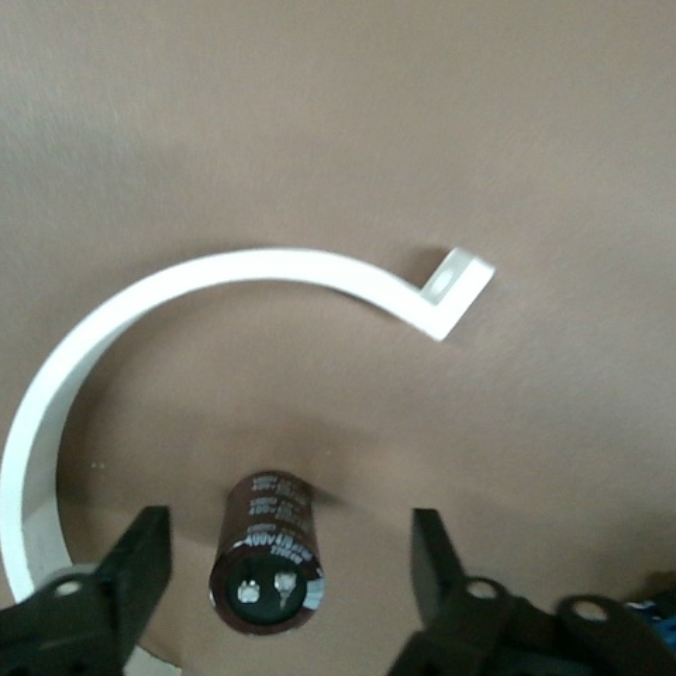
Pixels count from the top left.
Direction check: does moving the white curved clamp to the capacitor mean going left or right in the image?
right
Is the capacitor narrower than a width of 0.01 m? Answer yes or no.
no
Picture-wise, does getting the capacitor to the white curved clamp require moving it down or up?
up
